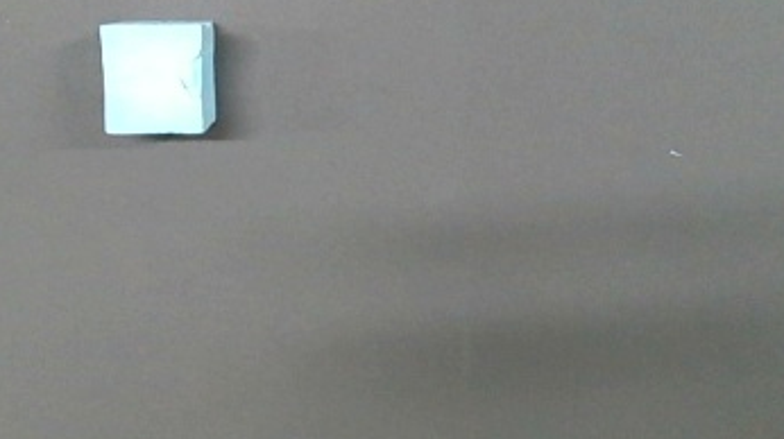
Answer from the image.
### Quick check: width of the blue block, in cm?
Around 6.2 cm

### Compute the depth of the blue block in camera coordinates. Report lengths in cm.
Around 50.5 cm

